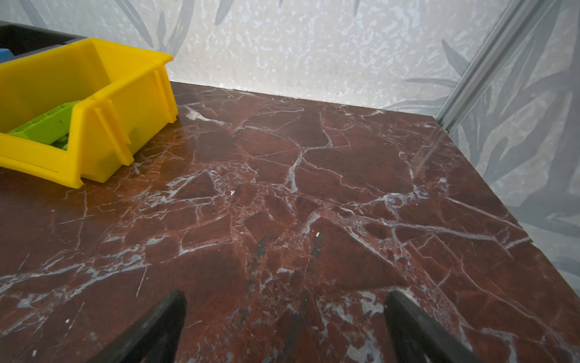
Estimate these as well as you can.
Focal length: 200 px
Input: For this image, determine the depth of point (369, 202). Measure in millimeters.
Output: 244 millimeters
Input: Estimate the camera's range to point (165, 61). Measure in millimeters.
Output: 258 millimeters
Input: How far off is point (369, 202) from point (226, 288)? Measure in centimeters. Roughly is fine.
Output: 18 centimeters
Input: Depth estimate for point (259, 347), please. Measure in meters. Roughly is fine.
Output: 0.14 meters
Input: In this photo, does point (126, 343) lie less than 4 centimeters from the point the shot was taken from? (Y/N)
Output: N
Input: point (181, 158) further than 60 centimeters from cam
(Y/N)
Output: N
